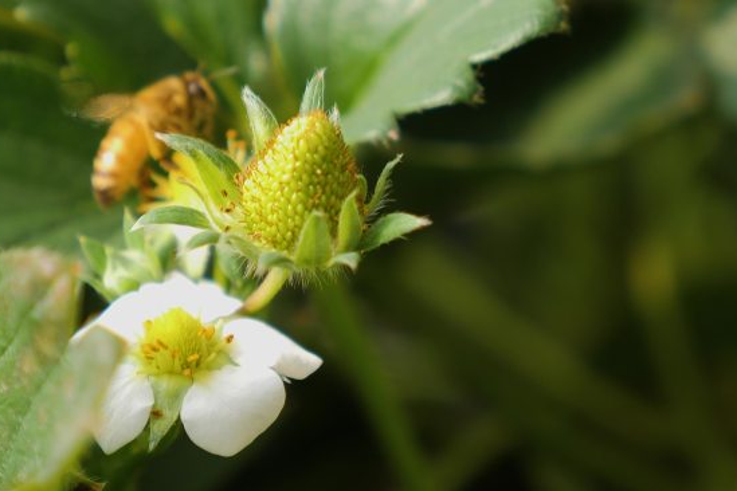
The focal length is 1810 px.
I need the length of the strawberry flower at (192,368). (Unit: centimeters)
approx. 2.2cm
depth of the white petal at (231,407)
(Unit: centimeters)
approx. 16.4cm
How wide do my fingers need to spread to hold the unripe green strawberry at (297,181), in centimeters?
approx. 1.1cm
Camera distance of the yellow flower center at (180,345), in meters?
approx. 0.170m
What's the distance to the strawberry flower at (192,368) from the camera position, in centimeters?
approx. 16.9cm
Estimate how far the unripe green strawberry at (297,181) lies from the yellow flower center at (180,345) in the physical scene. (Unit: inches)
approx. 0.7in
